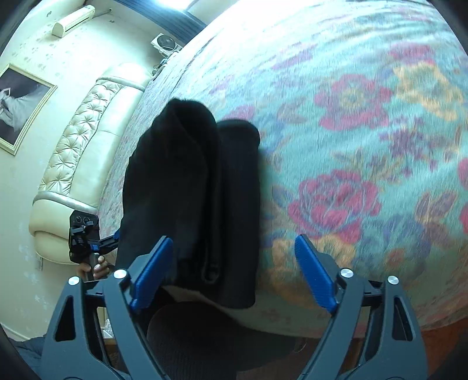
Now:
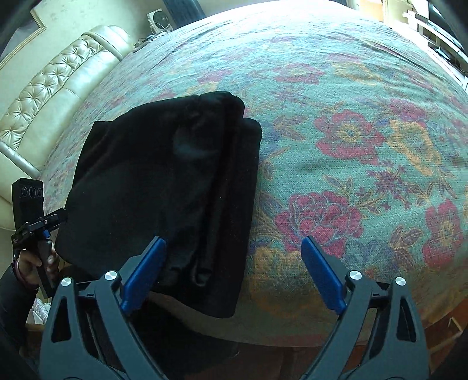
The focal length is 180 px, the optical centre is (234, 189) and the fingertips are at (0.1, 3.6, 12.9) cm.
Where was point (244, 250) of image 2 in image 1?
[257, 244]
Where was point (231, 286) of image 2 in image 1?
[248, 279]
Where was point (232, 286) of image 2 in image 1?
[249, 278]
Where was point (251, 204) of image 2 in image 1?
[256, 199]
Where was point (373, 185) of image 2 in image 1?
[387, 149]
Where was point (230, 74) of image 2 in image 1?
[234, 78]
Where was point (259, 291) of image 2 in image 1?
[280, 284]
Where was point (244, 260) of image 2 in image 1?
[258, 254]
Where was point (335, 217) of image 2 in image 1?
[348, 196]
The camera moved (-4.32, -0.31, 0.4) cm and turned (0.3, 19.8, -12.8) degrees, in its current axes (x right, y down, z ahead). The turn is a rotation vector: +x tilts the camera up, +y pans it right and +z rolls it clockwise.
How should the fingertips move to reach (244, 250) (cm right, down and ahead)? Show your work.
Same point in image 1: (257, 244)
Lens distortion: small
With the camera's turn undone = (257, 244) rotated by (-0.3, -19.8, 12.8) degrees = (181, 243)
Parallax in x = 181 - 244 = -63 px
Pixels from centre = 181 - 234 = -53 px
Depth = (focal length * move right - pixels from centre * move ahead) / parallax = (180 * (-4.32) - (-53) * 0.4) / (-63) = (-777.6 - (-21.2)) / (-63) = -756.4 / (-63) = 12.0 cm
Right of the camera = (x - centre x) * depth / focal length = (244 - 234) * 12.0 / 180 = 0.7 cm
Down from the camera = (y - centre y) * depth / focal length = (250 - 189) * 12.0 / 180 = 4.1 cm
Offset = (right, down, depth) - fingertips = (0.7, 4.1, 12.0) - (0.1, 3.6, 12.9) = (0.6, 0.5, -0.9) cm
If I closed now, would that point be between the fingertips? yes
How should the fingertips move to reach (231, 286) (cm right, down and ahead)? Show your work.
Same point in image 1: (248, 279)
Lens distortion: significant, but it mostly cancels in the depth
With the camera's turn undone = (248, 279) rotated by (-0.3, -19.8, 12.8) degrees = (163, 279)
Parallax in x = 163 - 231 = -68 px
Pixels from centre = 163 - 234 = -71 px
Depth = (focal length * move right - pixels from centre * move ahead) / parallax = (180 * (-4.32) - (-71) * 0.4) / (-68) = (-777.6 - (-28.4)) / (-68) = -749.2 / (-68) = 11.0 cm
Right of the camera: about -0.2 cm
Down from the camera: about 6.7 cm
Offset = (right, down, depth) - fingertips = (-0.2, 6.7, 11.0) - (0.1, 3.6, 12.9) = (-0.3, 3.1, -1.9) cm
If I closed now, would that point be between the fingertips? no
